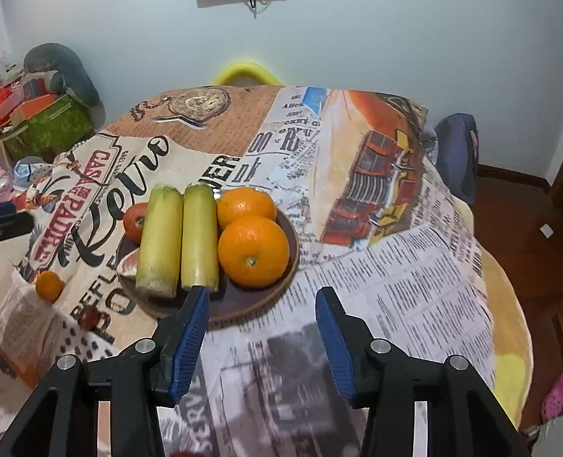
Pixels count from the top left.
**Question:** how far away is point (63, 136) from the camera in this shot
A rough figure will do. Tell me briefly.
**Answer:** 109 centimetres.

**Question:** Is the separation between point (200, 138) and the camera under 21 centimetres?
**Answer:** no

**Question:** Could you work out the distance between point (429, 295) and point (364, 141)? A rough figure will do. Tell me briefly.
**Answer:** About 26 centimetres, straight-line.

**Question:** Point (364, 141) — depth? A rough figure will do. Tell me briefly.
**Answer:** Depth: 40 centimetres.

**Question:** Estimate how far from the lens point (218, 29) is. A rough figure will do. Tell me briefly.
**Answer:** Estimated at 99 centimetres.

